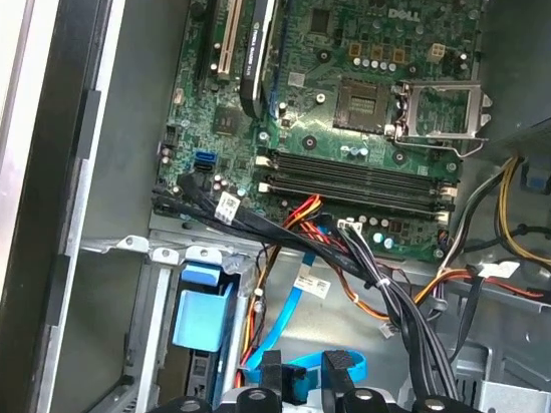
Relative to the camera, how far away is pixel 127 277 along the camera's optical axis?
31.2 cm

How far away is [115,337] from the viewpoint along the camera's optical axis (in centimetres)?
29.8

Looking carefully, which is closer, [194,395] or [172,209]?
[194,395]

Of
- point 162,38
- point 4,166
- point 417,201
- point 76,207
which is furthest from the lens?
point 4,166

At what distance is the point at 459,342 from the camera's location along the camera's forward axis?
0.246 metres

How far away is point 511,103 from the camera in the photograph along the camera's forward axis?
10.77 inches

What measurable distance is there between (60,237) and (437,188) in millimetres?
265

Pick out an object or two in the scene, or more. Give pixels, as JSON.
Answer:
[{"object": "flat blue wire", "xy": [359, 372]}]

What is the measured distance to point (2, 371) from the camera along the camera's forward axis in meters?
0.169

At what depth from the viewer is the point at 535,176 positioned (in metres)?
0.333

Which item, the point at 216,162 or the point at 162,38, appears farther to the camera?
the point at 216,162

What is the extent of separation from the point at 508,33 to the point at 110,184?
303mm

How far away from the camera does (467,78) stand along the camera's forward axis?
32.9cm

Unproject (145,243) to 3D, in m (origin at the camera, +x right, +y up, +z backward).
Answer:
(-0.061, -0.017, -0.187)

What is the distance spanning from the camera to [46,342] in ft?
0.576

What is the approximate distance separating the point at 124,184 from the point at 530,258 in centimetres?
29.4

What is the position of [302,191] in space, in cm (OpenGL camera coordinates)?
(2.1, 1.1, -30.8)

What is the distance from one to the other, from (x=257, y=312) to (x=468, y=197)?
20.2 centimetres
